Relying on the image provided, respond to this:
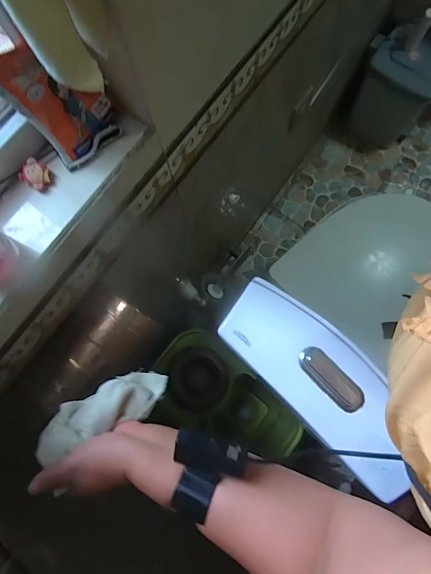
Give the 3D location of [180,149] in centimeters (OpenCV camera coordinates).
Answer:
(-5.5, -21.3, 52.1)

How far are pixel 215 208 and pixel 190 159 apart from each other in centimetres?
95.0

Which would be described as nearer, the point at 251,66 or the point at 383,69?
the point at 251,66

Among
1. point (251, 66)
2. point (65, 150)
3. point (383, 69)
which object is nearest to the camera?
point (65, 150)

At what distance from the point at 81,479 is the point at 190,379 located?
2.495 feet

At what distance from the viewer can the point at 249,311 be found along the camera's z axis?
1.696 ft

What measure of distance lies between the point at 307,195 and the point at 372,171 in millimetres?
302

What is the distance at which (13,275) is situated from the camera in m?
0.400

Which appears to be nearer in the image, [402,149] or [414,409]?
[414,409]

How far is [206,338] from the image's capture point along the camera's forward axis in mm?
1053

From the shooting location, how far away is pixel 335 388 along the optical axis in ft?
1.593

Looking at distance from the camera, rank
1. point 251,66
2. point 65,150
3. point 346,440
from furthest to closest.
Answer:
point 251,66
point 346,440
point 65,150

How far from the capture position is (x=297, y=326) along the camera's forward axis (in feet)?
1.674

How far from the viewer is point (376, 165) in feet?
4.784

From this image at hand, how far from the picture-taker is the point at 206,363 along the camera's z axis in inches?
44.20

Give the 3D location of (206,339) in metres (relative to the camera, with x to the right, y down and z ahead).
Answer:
(-0.029, 0.163, 1.052)

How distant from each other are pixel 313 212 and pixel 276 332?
1035mm

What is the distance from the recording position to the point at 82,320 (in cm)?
60.7

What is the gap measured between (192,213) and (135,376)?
113.3 cm

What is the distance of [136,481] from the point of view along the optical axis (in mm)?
346

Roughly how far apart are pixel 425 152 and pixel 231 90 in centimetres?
130.3

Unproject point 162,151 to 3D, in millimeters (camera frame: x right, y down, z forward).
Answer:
(-75, -193, 477)

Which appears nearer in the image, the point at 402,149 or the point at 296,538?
the point at 296,538
